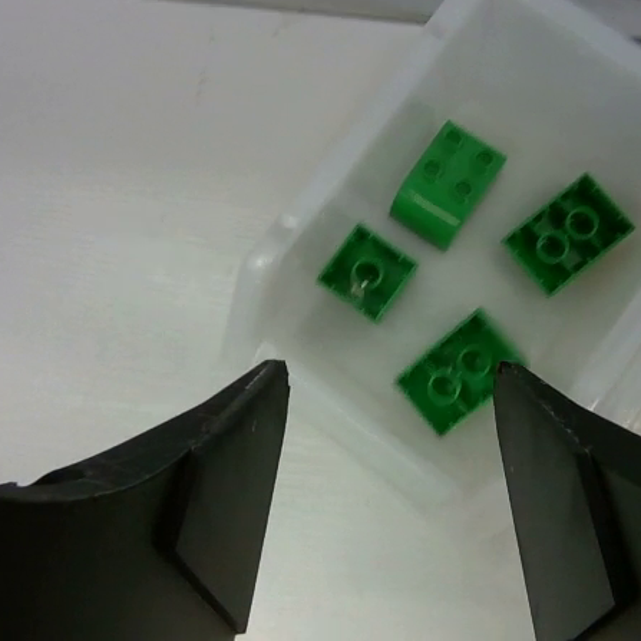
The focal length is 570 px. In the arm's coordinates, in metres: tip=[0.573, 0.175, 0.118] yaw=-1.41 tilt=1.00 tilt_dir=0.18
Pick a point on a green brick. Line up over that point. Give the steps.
Green brick: at (445, 185)
Going straight down, the gripper lands at: (398, 374)
Offset right in the image: about 0.021 m
Offset up in the image: about 0.080 m
Image right, in the arm's axes = (cos(yaw), sin(yaw)) = (cos(-1.41), sin(-1.41)) = (0.160, -0.987)
Image up, in the arm's axes = (-sin(yaw), cos(yaw)) = (0.987, 0.160)
Move = offset right * image right + offset up * image up = 0.021 * (0.160, -0.987) + 0.080 * (0.987, 0.160) = (0.082, -0.008) m
Target = tip + move = (0.573, 0.175) + (0.082, -0.008) = (0.655, 0.167) m
Length of the move = sqrt(0.082^2 + (-0.008)^2) = 0.082 m
Already lined up (within 0.02 m)? 0.082 >= 0.02, so no
